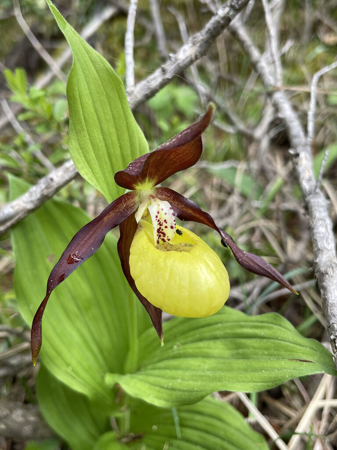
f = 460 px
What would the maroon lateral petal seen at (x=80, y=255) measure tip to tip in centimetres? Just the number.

5.8

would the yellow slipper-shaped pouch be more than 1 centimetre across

yes

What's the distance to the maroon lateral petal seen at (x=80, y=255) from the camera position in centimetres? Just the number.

13.6

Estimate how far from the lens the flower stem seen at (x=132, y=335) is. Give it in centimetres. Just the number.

15.6

